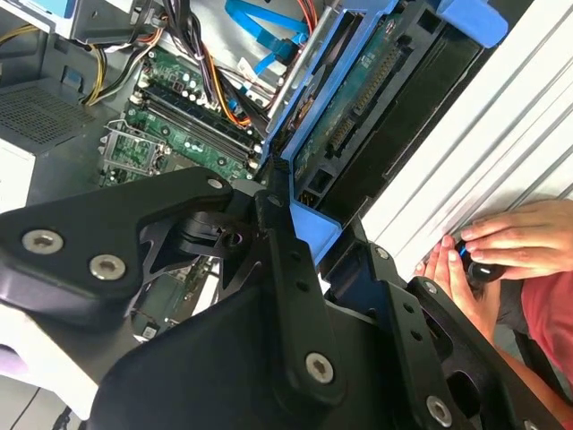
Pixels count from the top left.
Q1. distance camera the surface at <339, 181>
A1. 12.6 centimetres.

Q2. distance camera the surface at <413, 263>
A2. 51.0 centimetres.

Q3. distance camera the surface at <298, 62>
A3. 25.5 centimetres.

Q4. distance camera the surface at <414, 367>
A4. 7.4 centimetres.

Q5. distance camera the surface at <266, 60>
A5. 32.8 centimetres.

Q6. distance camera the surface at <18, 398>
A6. 120.2 centimetres.

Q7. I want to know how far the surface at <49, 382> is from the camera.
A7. 6.4 centimetres.

